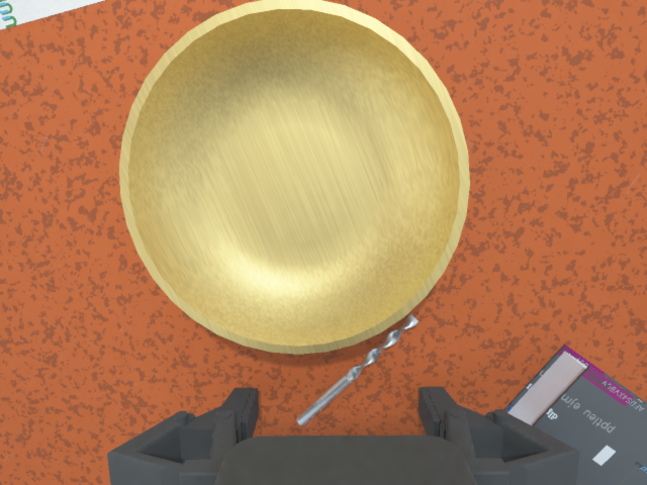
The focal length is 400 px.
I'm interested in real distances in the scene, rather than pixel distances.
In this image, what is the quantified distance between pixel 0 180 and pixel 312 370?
0.145 metres

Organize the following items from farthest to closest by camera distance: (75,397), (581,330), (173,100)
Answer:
1. (75,397)
2. (581,330)
3. (173,100)

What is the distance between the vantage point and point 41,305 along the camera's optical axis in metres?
0.167

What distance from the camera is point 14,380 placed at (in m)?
0.175

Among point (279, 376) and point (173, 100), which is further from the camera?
point (279, 376)

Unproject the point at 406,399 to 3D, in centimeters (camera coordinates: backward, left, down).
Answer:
(-16.4, -3.4, 6.4)

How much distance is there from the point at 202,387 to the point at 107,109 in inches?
4.59

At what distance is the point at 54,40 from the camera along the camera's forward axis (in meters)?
0.147

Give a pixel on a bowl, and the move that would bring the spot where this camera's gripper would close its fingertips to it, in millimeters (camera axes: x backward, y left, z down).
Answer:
(294, 176), offset (15, 16, -88)

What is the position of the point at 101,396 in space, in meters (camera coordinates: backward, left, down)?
(-0.174, 0.096, 0.067)

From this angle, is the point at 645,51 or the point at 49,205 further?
the point at 49,205

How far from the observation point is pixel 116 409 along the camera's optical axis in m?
0.174

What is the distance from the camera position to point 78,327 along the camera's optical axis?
16.8cm

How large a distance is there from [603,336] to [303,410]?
0.397 feet

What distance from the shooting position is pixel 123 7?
143 millimetres

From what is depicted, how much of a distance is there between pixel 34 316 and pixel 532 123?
210mm

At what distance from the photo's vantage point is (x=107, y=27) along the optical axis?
0.144m

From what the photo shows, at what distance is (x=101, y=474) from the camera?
18.1cm
